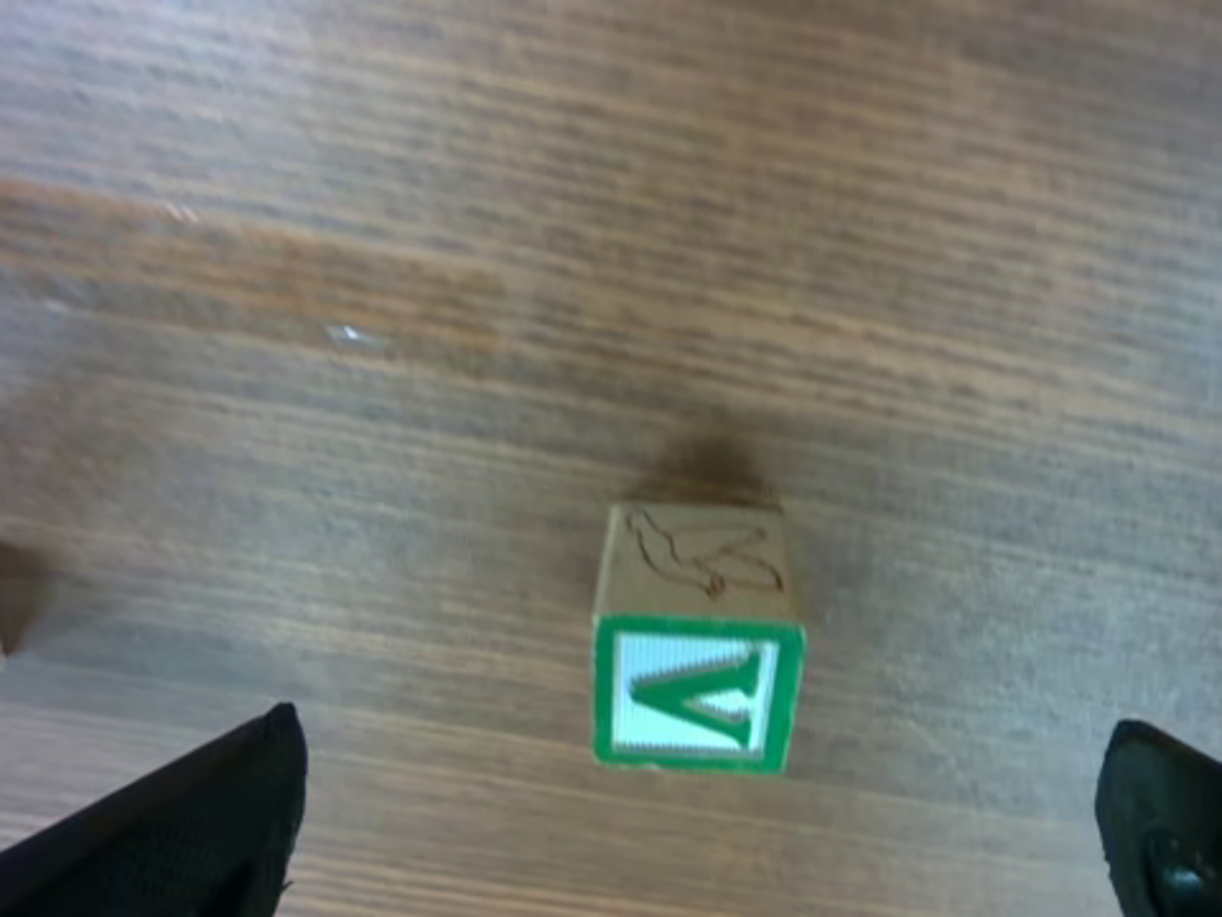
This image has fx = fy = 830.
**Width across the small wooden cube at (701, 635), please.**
2.8 centimeters.

